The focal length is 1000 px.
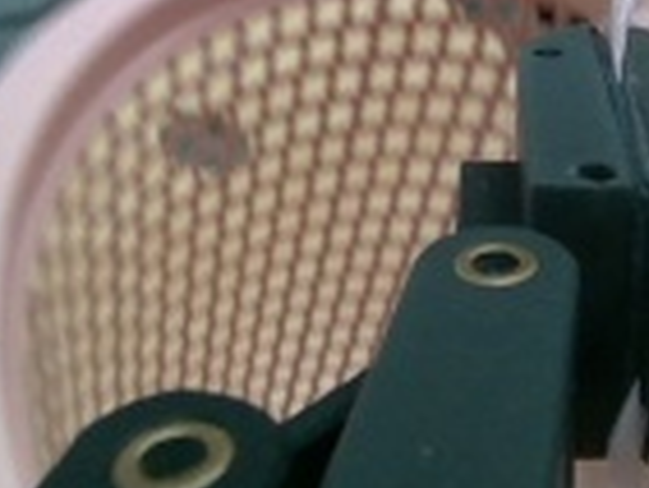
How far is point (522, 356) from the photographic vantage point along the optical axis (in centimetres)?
6.7

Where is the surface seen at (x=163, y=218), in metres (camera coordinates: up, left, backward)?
(0.007, 0.037, -0.254)

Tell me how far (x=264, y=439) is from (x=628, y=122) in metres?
0.051

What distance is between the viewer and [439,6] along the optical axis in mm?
279

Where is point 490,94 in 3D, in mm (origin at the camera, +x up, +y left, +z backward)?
(46, -51, -301)

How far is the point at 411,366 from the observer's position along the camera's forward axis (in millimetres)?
68

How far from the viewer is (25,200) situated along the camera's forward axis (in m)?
0.181

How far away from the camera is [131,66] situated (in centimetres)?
21.8

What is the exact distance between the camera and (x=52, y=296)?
0.667ft

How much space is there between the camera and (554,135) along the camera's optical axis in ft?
0.305

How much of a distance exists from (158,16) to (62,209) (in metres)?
0.048

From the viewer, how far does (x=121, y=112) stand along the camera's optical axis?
21.9cm

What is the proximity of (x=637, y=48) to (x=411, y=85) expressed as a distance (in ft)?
0.577

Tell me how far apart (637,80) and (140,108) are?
14.2 cm

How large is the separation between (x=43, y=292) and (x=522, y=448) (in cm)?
15.0

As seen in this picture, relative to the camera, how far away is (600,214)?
8.4 centimetres

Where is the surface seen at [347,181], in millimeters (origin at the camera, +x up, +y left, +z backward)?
(19, -8, -301)
